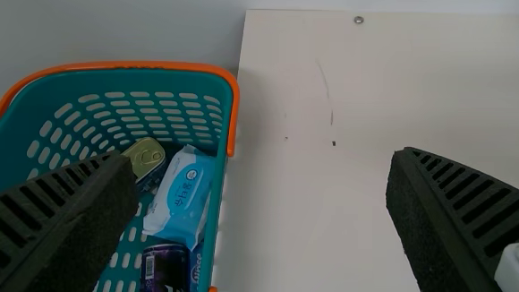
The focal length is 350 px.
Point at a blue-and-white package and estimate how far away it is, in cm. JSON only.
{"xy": [175, 219], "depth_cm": 47.8}
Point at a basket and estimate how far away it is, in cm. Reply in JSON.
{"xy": [72, 112], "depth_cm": 46.8}
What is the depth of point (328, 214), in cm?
38.4
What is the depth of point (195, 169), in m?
0.513
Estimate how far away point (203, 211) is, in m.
0.482
